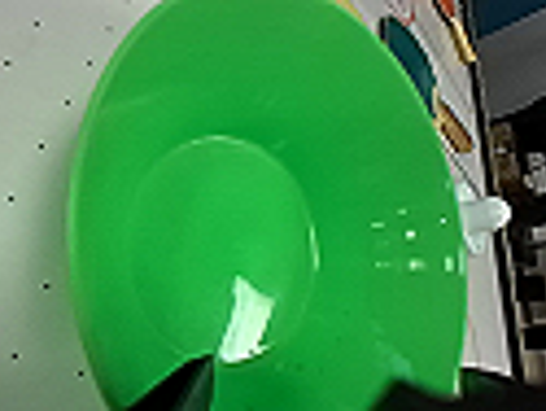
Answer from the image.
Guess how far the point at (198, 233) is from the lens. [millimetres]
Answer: It's 184 millimetres away.
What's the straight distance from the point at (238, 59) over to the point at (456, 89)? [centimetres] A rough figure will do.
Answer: About 67 centimetres apart.
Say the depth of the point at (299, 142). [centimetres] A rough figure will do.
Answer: It's about 22 centimetres away.
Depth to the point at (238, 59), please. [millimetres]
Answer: Somewhere near 171 millimetres.
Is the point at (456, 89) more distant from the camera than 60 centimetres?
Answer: yes
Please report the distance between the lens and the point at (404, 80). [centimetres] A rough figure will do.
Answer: It's roughly 20 centimetres from the lens.
